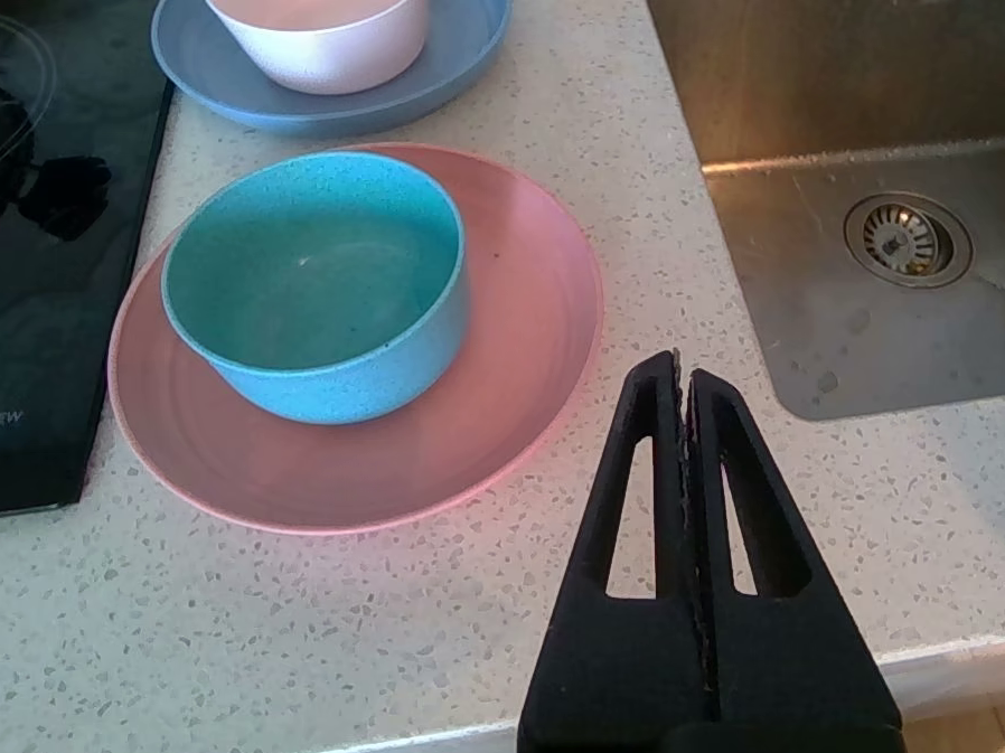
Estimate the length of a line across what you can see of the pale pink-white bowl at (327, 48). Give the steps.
Actual size ≈ 8.8 cm
Opposite edges: (242, 48), (423, 48)
Apparent size = 423 − 242 = 181 px
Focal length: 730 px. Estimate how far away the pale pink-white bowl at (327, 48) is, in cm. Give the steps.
Distance from the camera = focal length × actual size ÷ apparent size = 730 × 8.8 ÷ 181 = 35.5 cm
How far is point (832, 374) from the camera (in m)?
0.58
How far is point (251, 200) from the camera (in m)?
0.29
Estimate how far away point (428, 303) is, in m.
0.30
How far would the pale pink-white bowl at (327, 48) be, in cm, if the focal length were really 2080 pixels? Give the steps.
Distance from the camera = focal length × actual size ÷ apparent size = 2080 × 8.8 ÷ 181 = 101.1 cm
